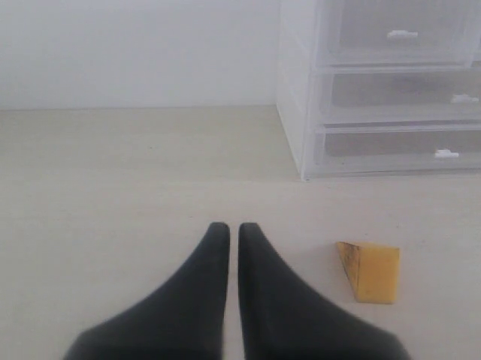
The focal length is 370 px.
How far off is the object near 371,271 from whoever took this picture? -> 32 cm
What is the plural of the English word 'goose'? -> Geese
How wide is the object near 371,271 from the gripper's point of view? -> 5 cm
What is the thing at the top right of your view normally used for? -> It is normally used for storing things.
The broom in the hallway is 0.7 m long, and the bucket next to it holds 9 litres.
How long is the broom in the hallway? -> 0.7 m
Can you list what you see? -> White drawers, an orange block, dark gripper fingers
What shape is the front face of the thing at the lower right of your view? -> Its front face is roughly rectangular.
